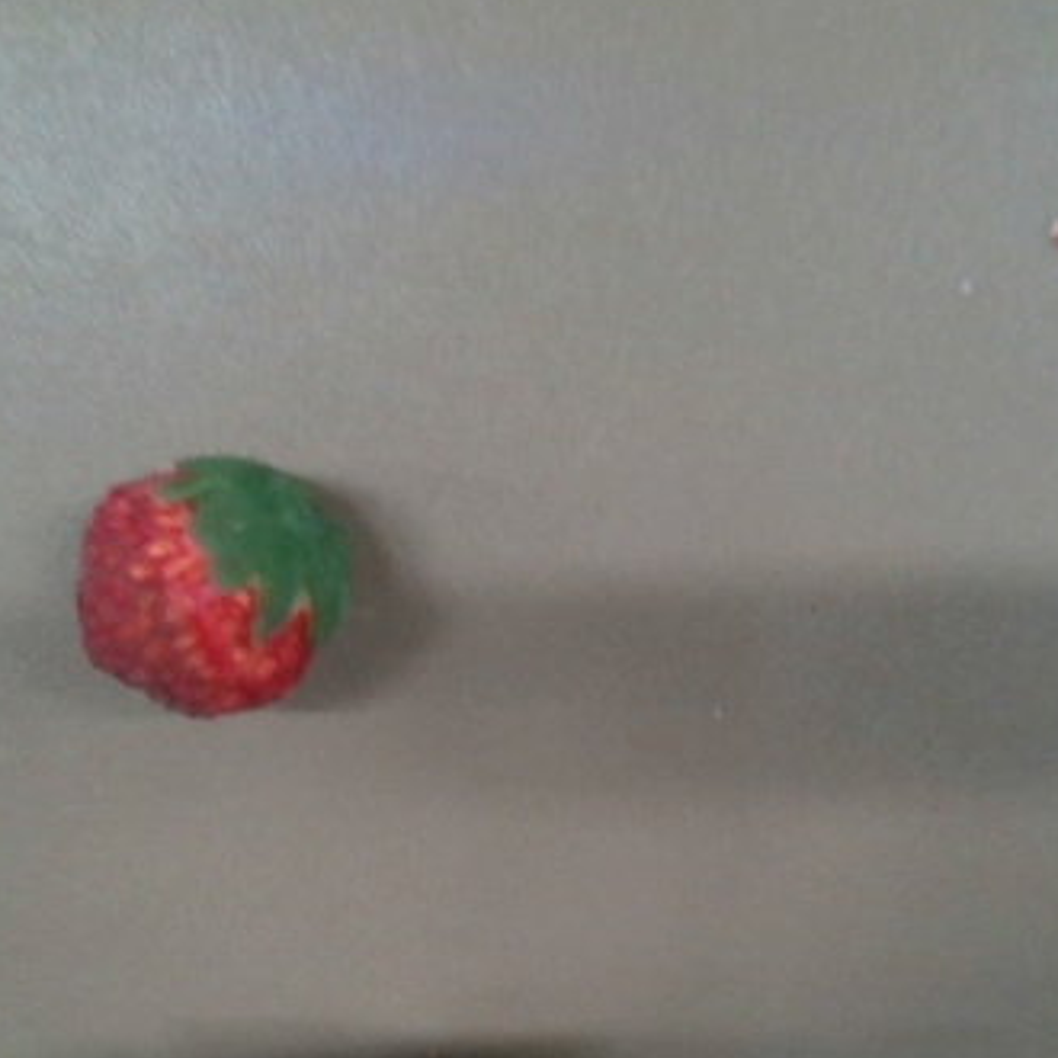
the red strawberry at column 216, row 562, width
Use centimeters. 3.2 cm, roughly.
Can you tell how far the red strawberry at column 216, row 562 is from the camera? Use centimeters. Approximately 14.6 cm.
